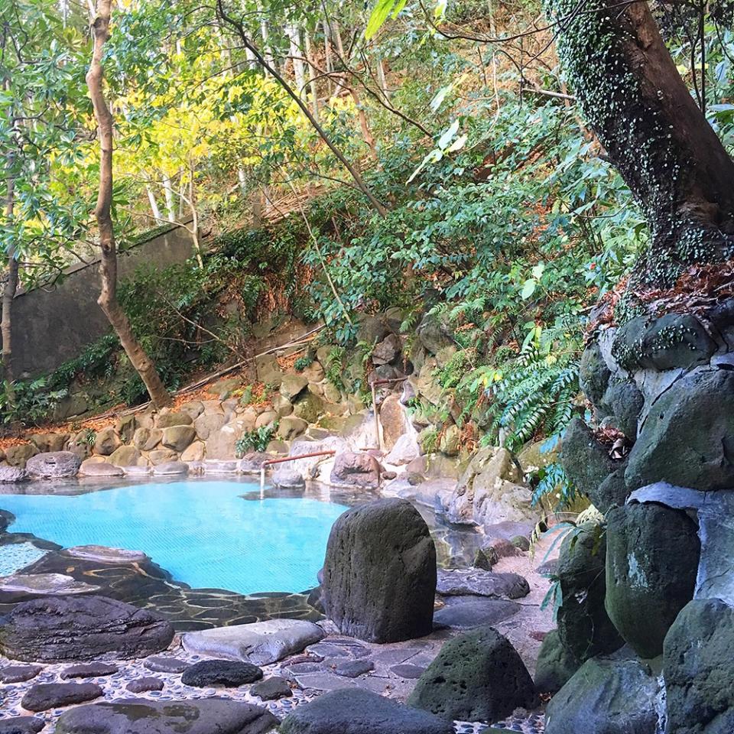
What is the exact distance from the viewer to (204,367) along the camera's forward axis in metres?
12.9

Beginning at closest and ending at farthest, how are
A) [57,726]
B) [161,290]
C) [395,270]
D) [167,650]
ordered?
[57,726]
[167,650]
[395,270]
[161,290]

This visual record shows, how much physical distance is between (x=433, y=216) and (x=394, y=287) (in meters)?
1.71

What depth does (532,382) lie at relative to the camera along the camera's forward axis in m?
6.30

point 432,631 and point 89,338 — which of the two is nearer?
point 432,631

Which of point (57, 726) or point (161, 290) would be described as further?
point (161, 290)

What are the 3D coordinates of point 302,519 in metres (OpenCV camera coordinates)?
(-0.73, 1.72, 7.91)

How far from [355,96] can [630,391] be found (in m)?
10.2

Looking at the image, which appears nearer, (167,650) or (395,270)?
(167,650)

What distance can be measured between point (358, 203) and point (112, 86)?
3.93 meters

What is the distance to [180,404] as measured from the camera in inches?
465

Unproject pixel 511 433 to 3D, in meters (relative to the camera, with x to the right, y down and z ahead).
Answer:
(1.43, 0.65, 6.94)

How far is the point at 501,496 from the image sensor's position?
6.59 m

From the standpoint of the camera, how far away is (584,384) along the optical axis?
2979 millimetres

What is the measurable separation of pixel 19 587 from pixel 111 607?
1.51 m

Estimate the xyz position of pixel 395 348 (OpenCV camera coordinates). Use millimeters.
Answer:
(415, -271, 10141)

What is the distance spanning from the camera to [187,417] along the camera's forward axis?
37.0 feet

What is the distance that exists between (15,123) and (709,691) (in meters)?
11.0

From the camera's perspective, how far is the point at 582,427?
2.78m

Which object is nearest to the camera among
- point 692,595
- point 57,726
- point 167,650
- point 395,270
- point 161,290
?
point 692,595

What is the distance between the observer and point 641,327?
2477 mm

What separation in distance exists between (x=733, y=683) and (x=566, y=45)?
7.22 ft

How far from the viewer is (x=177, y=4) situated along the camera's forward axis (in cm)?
842
